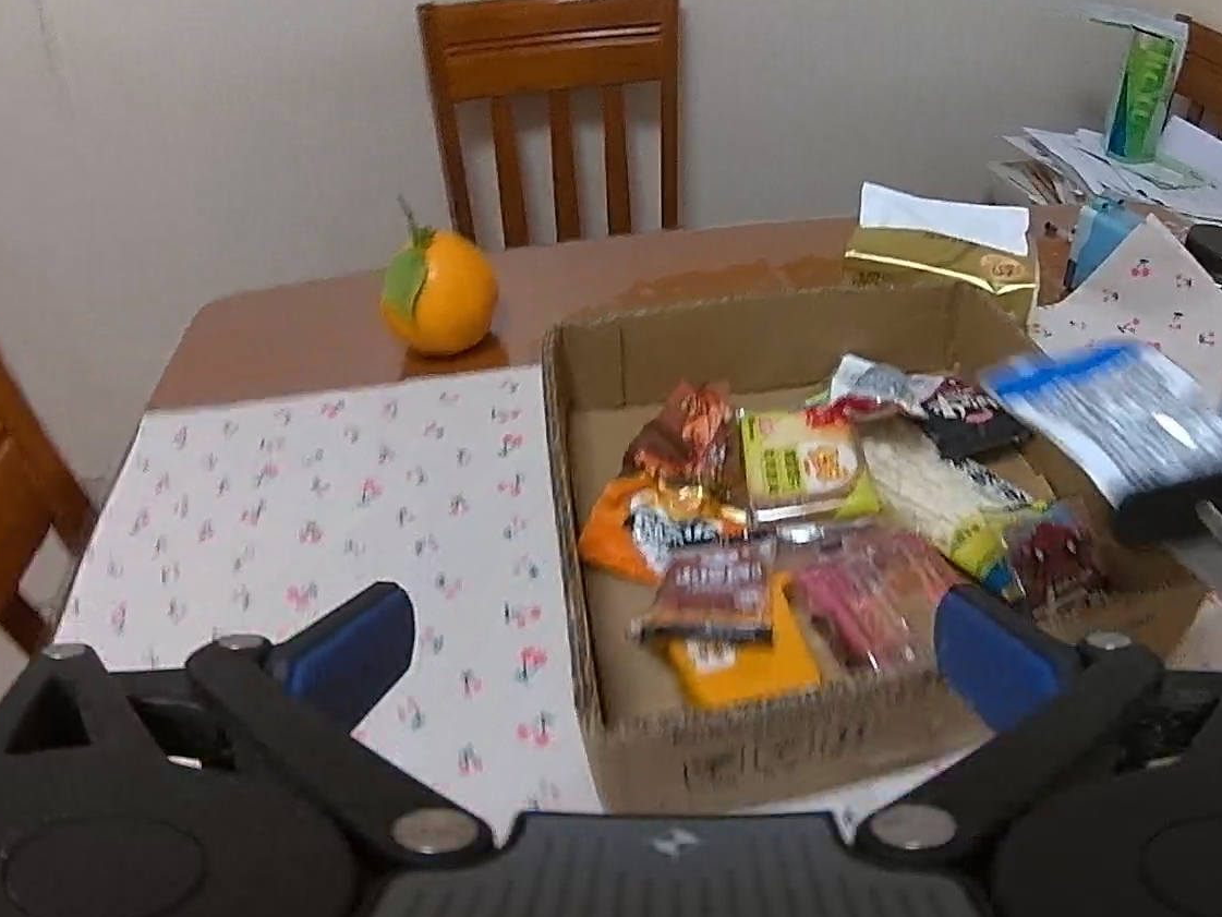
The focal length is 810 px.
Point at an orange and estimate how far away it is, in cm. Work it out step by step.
Pixel: (438, 293)
Opposite edges: (421, 353), (458, 235)
Apparent span = sqrt((458 - 421)**2 + (353 - 235)**2) = 124 px
True span ~ 8.2 cm
Distance from the camera = focal length * true span / apparent span = 810 * 8.2 / 124 = 53.6 cm
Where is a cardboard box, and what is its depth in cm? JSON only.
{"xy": [662, 756], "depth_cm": 23.7}
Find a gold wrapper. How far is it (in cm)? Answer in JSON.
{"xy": [880, 254], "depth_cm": 52.0}
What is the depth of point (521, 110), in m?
1.166
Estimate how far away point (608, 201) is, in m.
1.244
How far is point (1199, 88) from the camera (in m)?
1.232
